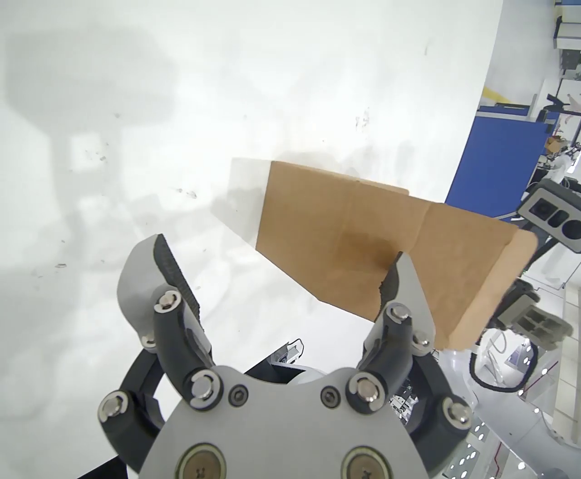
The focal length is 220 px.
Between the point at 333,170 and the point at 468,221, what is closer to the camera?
the point at 468,221

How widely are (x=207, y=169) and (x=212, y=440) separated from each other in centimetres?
14.0

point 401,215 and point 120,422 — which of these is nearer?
point 120,422

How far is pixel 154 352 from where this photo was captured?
0.267 feet

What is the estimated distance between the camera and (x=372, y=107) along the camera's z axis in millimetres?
222

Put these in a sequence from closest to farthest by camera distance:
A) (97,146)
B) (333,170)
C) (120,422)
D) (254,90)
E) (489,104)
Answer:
(120,422) < (97,146) < (254,90) < (333,170) < (489,104)

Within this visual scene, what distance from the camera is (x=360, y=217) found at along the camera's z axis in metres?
0.131

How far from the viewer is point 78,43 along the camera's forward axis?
0.082 m

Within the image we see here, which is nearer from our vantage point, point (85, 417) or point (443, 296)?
point (443, 296)

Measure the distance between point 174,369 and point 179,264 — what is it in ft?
0.355

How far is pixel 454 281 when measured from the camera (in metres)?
0.117

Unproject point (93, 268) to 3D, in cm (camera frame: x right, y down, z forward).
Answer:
(-11.3, 1.3, 12.4)

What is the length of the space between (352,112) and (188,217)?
183mm

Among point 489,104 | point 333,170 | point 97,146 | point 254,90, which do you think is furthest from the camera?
point 489,104

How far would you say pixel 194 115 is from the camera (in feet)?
0.411

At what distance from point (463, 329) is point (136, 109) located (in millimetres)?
221

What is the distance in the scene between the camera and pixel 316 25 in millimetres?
147

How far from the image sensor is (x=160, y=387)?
19.4cm

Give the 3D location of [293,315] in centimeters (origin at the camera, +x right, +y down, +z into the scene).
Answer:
(1.4, 9.5, 29.4)

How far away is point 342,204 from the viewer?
0.445 ft

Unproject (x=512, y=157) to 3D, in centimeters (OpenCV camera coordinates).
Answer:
(86.2, -33.2, 74.6)

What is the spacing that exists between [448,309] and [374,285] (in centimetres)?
4.3
